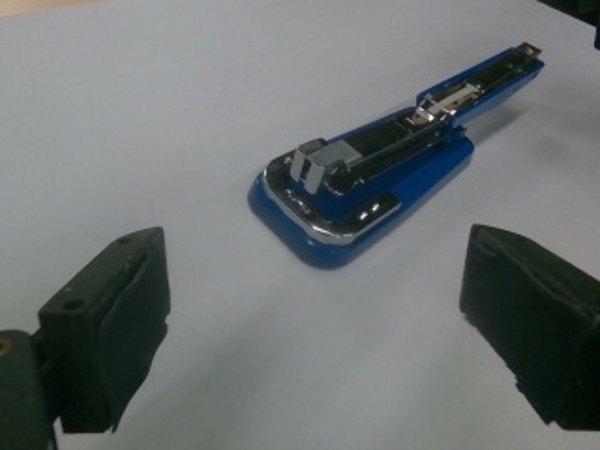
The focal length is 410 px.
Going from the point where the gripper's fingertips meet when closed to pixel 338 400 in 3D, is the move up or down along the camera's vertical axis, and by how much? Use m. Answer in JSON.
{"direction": "down", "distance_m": 0.053}

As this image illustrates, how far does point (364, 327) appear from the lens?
16.0 cm

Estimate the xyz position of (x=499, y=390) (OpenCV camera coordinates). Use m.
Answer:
(0.074, 0.062, 0.156)

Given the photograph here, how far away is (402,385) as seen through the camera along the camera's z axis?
0.487 feet

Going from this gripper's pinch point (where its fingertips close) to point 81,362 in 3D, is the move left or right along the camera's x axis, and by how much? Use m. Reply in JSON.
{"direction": "left", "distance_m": 0.037}

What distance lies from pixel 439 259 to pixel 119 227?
0.467 feet

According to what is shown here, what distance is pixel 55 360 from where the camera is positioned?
0.062 m

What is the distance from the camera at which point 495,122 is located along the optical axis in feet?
0.922

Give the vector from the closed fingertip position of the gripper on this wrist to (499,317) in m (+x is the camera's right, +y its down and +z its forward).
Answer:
(0.038, 0.012, -0.028)

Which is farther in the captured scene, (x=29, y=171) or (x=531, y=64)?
(x=531, y=64)

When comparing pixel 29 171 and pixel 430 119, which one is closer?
pixel 29 171

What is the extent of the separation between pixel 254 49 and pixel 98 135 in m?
0.133

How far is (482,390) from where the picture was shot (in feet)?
0.505

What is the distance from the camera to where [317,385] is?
0.465 feet

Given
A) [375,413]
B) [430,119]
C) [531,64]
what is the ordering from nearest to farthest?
[375,413] → [430,119] → [531,64]

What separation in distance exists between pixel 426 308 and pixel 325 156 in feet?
0.248

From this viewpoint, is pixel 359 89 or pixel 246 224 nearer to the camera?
pixel 246 224

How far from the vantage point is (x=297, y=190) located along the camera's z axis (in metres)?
0.176

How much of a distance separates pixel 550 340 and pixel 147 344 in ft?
0.246

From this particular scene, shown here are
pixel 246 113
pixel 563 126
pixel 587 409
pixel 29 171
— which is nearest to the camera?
pixel 587 409

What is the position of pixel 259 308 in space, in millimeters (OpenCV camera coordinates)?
(-16, 32, 155)

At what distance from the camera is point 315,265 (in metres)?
0.172

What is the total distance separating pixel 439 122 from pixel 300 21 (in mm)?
172

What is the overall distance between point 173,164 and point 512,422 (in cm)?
17.6

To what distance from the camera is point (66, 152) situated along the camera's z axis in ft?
0.609

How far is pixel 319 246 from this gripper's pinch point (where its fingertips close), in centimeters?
5.6

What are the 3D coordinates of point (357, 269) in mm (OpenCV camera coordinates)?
(24, 19, 177)
